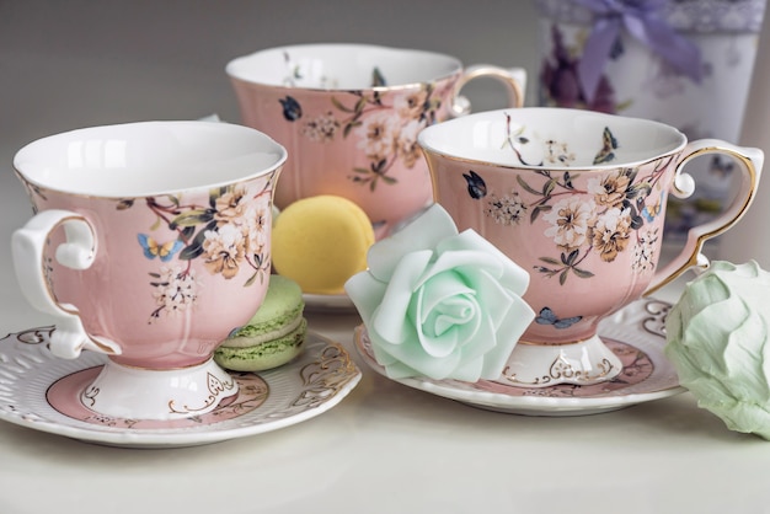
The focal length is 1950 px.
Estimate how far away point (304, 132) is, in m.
0.795
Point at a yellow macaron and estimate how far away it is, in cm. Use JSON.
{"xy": [321, 242], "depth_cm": 77.2}
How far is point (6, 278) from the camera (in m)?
0.826
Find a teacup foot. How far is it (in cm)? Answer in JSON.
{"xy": [158, 391], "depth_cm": 66.4}
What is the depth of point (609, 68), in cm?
86.6
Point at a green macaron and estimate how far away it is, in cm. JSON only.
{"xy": [268, 331], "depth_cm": 69.7}
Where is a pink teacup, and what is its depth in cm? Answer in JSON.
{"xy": [575, 219], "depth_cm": 66.6}
